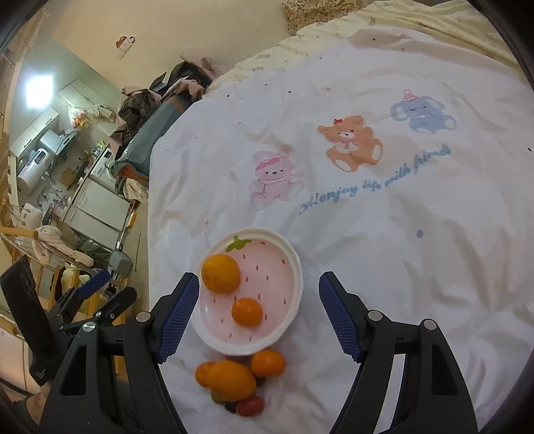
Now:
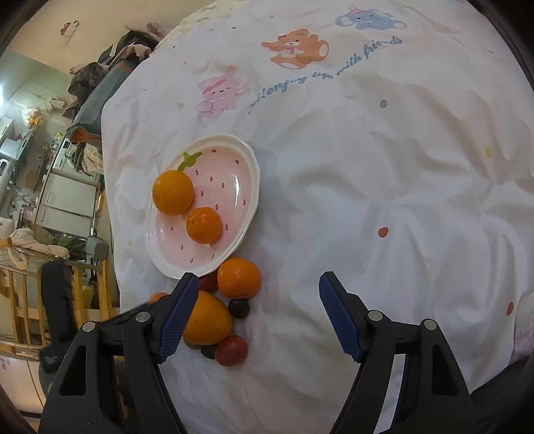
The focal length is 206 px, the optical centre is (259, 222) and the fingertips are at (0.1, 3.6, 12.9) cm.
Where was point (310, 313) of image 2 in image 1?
[321, 401]
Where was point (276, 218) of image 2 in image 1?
[309, 323]
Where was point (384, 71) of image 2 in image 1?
[428, 197]
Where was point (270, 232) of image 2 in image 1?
[301, 330]
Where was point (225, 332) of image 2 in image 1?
[247, 394]
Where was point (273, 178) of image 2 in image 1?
[315, 290]
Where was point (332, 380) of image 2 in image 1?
out of view
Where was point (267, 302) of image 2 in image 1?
[288, 383]
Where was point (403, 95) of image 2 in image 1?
[438, 228]
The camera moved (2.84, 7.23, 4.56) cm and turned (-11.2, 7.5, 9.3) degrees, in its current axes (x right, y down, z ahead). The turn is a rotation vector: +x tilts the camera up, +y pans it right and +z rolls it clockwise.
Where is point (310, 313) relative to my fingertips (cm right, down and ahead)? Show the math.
Match in image 1: (321, 401)
Lens distortion: too large to triangulate
Depth: about 15.0 cm
Right of the camera: about 4.1 cm
Down from the camera: about 7.3 cm
From the fingertips = (right, down, depth) - fingertips = (4.1, 7.3, 15.0) - (0.1, 3.6, 12.9) = (4.0, 3.7, 2.1) cm
Is that point where the fingertips would close? no
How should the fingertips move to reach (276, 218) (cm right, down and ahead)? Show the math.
Match in image 1: (309, 323)
Lens distortion: too large to triangulate
Depth: about 20.8 cm
Right of the camera = (x - centre x) * depth / focal length = (276 - 259) * 20.8 / 206 = 1.7 cm
Down from the camera = (y - centre y) * depth / focal length = (218 - 222) * 20.8 / 206 = -0.4 cm
From the fingertips = (right, down, depth) - fingertips = (1.7, -0.4, 20.8) - (0.1, 3.6, 12.9) = (1.6, -4.0, 7.9) cm
Is that point where the fingertips would close? no
